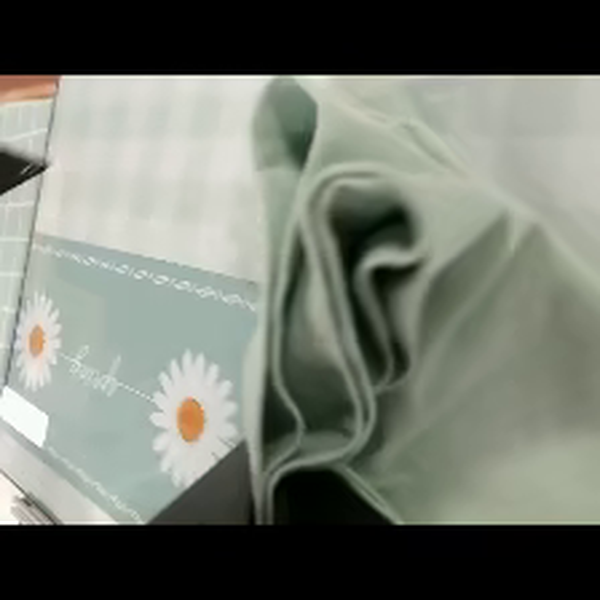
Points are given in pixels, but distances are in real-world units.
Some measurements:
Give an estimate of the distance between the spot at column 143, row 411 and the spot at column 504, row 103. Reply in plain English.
It's about 16.5 inches.

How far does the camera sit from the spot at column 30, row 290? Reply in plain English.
About 32.0 inches from the camera.

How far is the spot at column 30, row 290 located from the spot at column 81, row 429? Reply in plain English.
I get 8.9 inches.

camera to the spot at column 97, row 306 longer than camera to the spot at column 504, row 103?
Yes

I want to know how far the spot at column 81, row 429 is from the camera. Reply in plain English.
Maybe 27.4 inches.

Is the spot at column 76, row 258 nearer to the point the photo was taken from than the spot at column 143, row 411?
No

